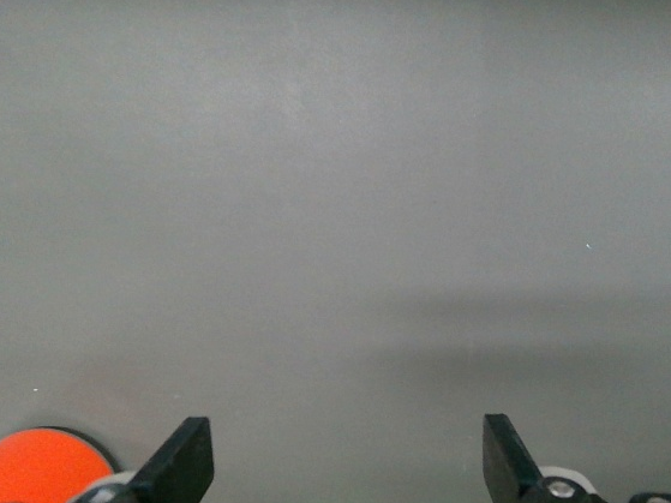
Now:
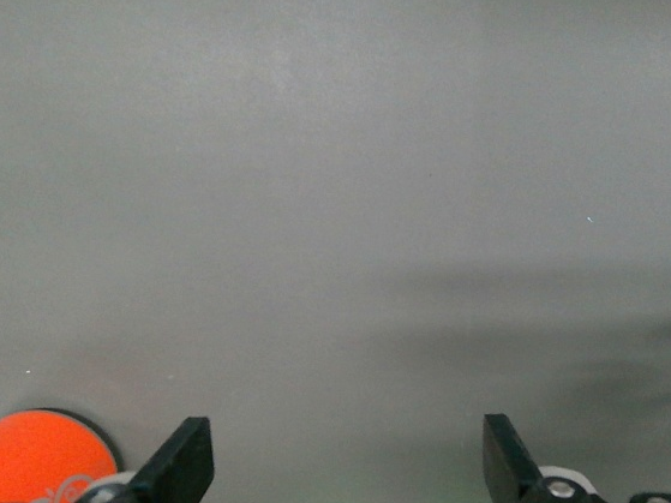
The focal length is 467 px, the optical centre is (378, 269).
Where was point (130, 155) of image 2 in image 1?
[145, 180]
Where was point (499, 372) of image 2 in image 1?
[502, 395]
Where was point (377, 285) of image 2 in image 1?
[382, 308]
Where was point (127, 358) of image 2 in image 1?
[135, 377]
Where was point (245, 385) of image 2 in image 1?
[250, 406]
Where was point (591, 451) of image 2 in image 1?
[592, 476]
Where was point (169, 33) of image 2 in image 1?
[188, 65]
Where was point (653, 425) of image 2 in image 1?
[654, 449]
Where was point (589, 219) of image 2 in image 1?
[589, 245]
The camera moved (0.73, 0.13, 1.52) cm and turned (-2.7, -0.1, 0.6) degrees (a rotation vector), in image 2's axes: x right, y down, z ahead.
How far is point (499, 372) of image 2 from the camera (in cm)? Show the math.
Match in image 1: (502, 395)
Lens distortion: small
Corrected for the turn = (502, 395) rotated by (2.7, 0.1, -0.6) degrees = (503, 370)
Disparity in x = 503 - 499 = 4 px, too small to triangulate
Estimated depth ~ 57.7 cm
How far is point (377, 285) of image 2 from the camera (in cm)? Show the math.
Match in image 1: (382, 308)
Lens distortion: small
Corrected for the turn = (382, 308) rotated by (2.7, 0.1, -0.6) degrees = (383, 286)
Disparity in x = 383 - 377 = 6 px, too small to triangulate
Estimated depth ~ 55.2 cm
